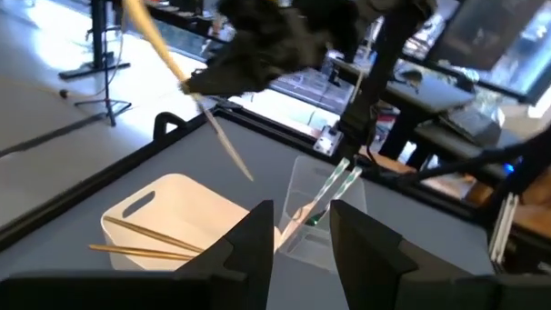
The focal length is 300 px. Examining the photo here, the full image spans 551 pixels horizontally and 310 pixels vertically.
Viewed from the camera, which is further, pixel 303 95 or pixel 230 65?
pixel 303 95

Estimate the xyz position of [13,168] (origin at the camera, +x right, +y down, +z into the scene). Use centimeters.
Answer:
(-138.2, 7.2, 152.4)

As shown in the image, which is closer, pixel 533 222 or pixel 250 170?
pixel 250 170

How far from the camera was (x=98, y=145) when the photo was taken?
1.881m

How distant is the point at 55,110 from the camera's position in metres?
2.055

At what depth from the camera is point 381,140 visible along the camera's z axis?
113.1 centimetres

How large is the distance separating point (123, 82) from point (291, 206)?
268.6cm

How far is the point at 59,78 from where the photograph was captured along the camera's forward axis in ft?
7.999

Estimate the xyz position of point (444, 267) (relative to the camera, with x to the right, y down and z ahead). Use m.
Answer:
(0.035, 0.023, 0.060)

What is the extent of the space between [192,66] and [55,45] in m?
1.342

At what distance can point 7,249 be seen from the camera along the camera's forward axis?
354mm

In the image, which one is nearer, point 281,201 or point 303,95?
point 281,201

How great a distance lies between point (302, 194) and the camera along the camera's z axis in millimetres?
619

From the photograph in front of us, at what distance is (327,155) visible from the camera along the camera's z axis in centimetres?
76.3

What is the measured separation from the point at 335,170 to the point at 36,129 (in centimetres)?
206.6

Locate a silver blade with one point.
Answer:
(227, 143)

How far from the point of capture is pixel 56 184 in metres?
1.519

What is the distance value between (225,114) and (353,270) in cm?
75.6
